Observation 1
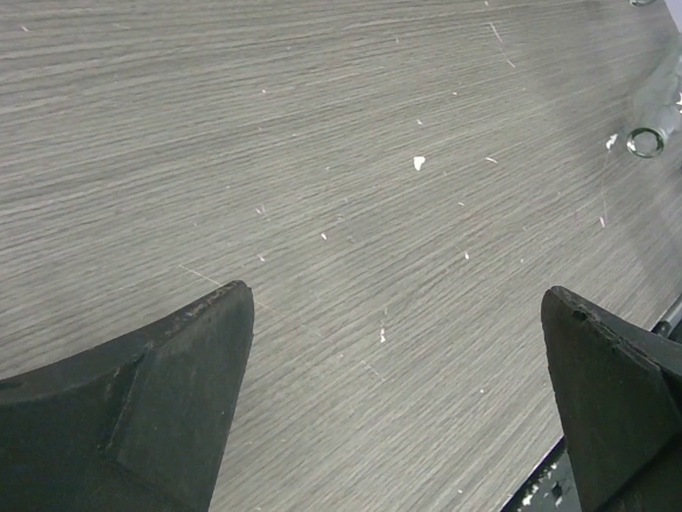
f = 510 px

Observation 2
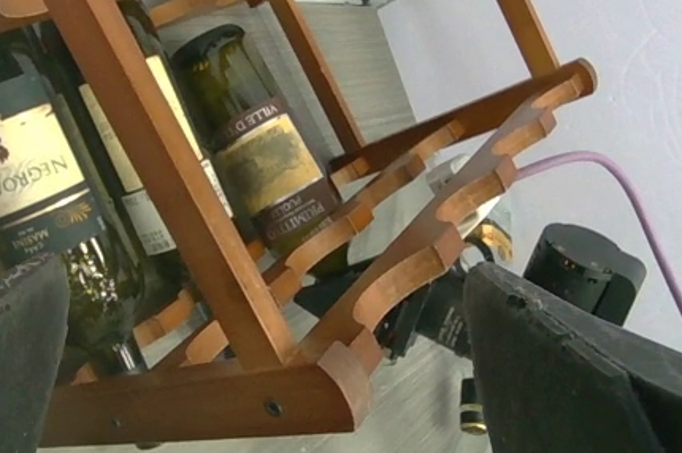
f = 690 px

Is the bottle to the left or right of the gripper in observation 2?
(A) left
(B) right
(A)
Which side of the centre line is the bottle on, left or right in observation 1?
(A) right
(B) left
(A)
